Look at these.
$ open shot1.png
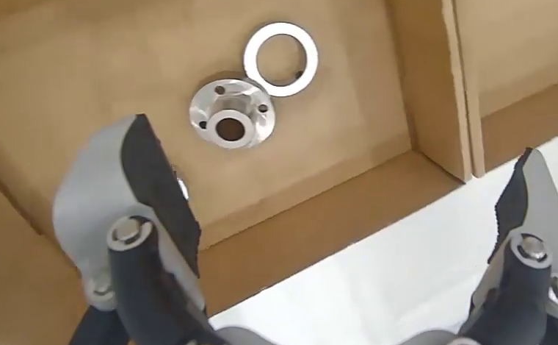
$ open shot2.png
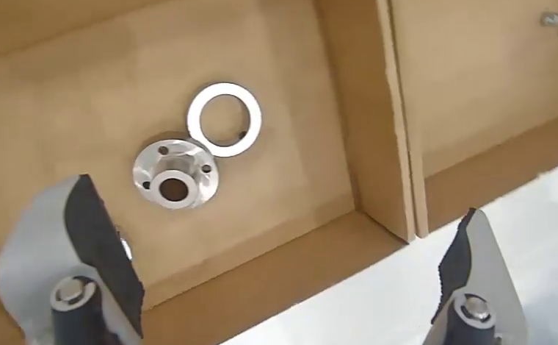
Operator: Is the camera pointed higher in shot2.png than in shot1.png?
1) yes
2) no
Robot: 1) yes
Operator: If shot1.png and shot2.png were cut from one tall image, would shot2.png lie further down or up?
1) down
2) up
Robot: 2) up
